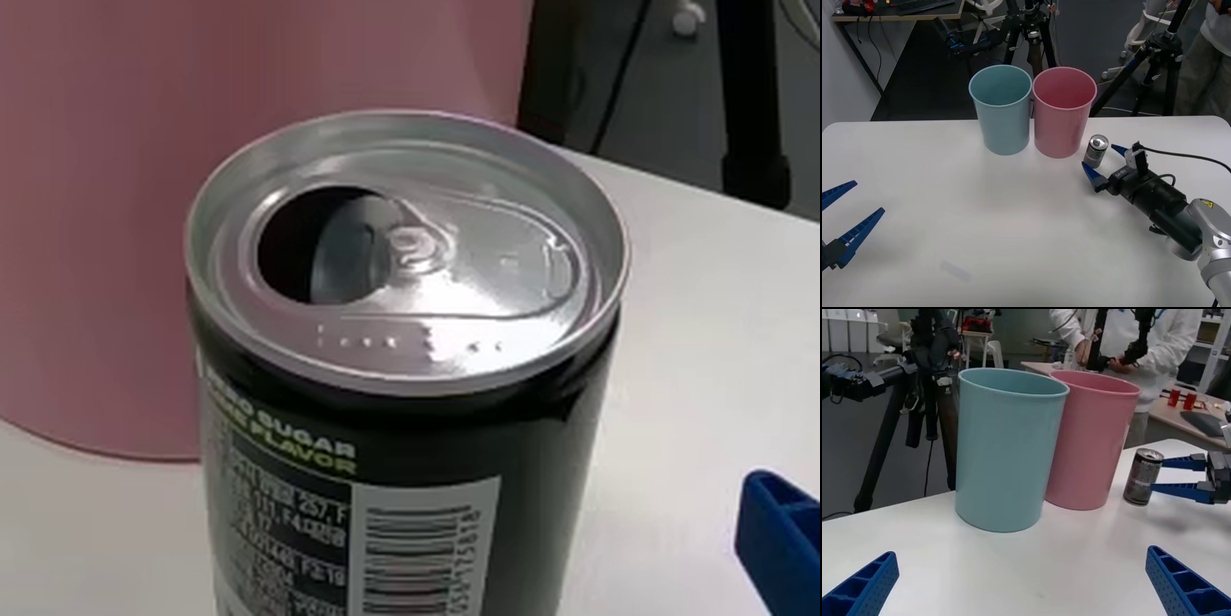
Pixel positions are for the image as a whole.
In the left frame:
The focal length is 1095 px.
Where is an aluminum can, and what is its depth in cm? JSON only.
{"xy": [403, 467], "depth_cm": 11.5}
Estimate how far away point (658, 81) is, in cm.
206.4
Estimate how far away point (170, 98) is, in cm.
17.5
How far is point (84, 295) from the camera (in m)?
0.203
